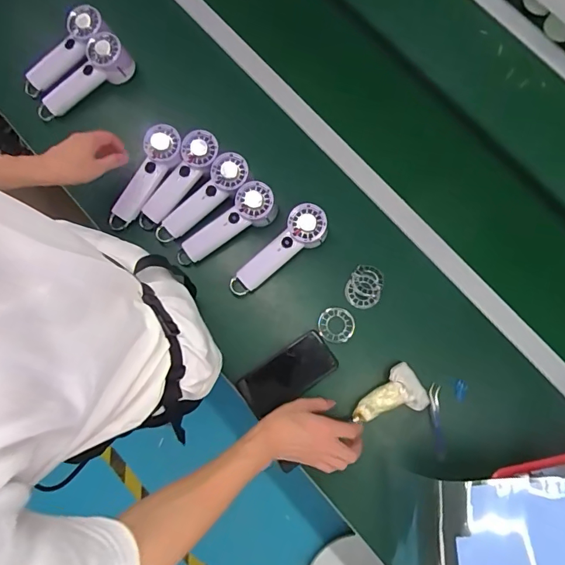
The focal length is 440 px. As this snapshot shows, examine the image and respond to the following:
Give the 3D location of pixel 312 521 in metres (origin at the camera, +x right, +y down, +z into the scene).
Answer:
(0.093, 0.742, 1.363)

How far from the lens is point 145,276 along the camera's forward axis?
1.819 feet

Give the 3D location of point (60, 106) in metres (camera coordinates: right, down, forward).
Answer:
(-0.401, -0.318, 0.792)

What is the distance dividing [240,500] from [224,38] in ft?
4.13

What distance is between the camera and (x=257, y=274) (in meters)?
0.74

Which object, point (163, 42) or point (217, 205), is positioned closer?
point (217, 205)

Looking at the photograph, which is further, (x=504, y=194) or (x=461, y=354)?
(x=504, y=194)

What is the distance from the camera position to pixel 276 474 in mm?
1371

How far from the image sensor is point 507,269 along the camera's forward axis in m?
0.92

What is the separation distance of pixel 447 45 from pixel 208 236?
0.80 m

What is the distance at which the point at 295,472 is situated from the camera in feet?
4.49

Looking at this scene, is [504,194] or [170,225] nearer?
[170,225]

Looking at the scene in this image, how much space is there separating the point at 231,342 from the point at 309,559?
0.98 m

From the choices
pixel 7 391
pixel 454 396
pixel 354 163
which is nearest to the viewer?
pixel 7 391

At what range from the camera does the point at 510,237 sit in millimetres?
903

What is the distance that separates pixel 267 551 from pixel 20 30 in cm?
148.5

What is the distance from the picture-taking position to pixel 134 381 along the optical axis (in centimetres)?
45.7

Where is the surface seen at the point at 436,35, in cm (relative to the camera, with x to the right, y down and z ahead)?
(38.4, -61.3, 109.0)

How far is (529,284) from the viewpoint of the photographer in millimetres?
899

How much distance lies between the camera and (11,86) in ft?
2.63

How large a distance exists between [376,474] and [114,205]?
630mm

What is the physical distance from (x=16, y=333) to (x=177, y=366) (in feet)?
0.91

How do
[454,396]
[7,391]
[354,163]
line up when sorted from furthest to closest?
[354,163]
[454,396]
[7,391]
